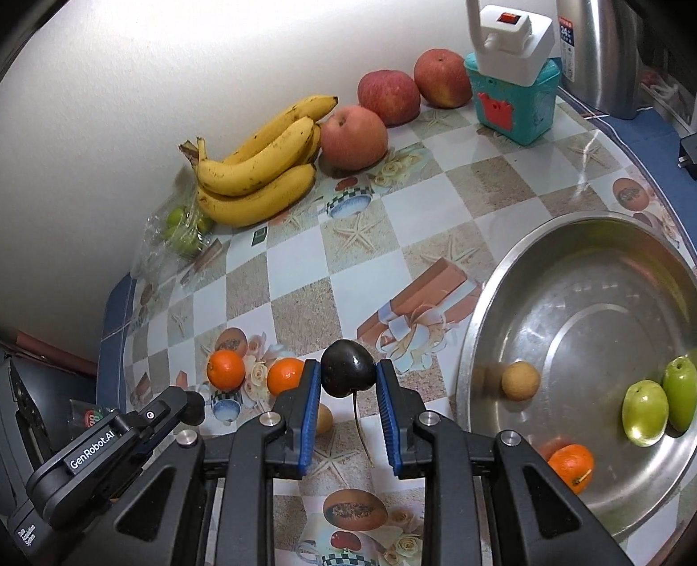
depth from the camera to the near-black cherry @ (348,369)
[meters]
0.114 meters
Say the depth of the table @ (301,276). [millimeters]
254 millimeters
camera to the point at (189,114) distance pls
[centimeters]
29.7 centimeters
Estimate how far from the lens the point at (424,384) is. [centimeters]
17.6 centimeters
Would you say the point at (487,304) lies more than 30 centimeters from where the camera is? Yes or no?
no
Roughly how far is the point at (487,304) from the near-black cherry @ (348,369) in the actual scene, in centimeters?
9.4 centimeters
